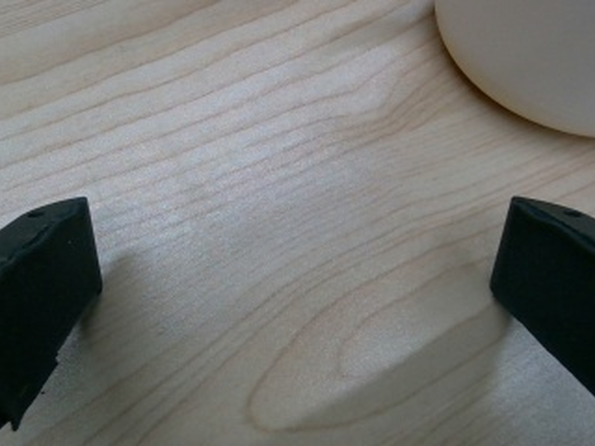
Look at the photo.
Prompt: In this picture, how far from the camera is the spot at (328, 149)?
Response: about 11.2 cm

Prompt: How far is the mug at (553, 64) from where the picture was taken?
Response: about 10.1 cm

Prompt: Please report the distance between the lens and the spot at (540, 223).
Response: about 7.7 cm

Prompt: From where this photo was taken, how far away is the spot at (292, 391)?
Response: about 8.8 cm

